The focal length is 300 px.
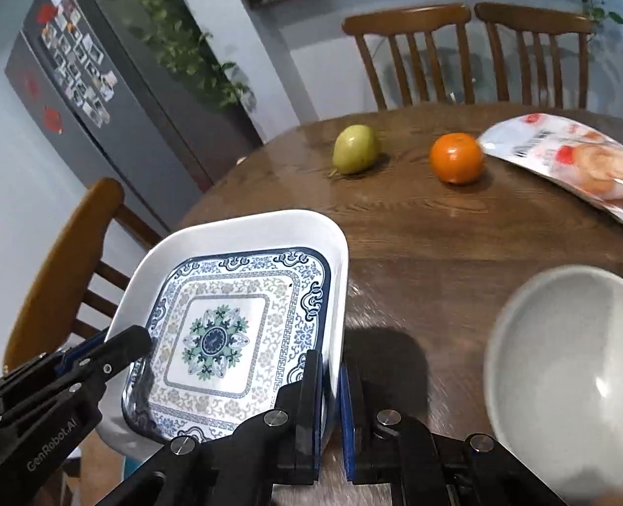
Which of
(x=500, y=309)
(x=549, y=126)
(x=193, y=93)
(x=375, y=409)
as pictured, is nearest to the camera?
(x=375, y=409)

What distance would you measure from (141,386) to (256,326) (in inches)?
3.34

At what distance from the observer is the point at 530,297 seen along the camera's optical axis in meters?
0.146

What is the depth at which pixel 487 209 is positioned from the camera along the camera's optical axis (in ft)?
0.881

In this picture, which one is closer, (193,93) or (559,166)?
(559,166)

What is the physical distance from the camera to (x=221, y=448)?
0.209ft

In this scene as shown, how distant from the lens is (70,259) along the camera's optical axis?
0.412 meters

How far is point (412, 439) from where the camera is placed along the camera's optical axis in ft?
0.203

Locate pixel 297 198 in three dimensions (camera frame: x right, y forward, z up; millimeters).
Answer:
(-19, 393, 72)

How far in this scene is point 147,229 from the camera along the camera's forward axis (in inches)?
22.70

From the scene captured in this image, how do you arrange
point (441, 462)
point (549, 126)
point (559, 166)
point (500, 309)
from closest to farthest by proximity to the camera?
point (441, 462)
point (500, 309)
point (559, 166)
point (549, 126)

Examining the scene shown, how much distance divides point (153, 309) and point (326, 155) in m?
0.345

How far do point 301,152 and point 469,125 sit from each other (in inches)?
10.53

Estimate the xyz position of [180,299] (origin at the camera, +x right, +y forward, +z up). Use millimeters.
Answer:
(-82, 175, -28)

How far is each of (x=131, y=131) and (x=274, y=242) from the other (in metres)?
1.129

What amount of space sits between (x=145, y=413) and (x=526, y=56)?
4.092 feet

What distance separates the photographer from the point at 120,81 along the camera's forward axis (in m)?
0.768

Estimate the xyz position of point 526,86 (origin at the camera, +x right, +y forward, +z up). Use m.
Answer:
(0.741, 0.750, 0.618)

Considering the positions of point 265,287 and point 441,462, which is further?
point 265,287

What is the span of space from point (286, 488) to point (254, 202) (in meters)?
0.360

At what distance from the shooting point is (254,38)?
979mm

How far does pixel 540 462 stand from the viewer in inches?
4.44

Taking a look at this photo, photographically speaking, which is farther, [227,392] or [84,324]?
[84,324]
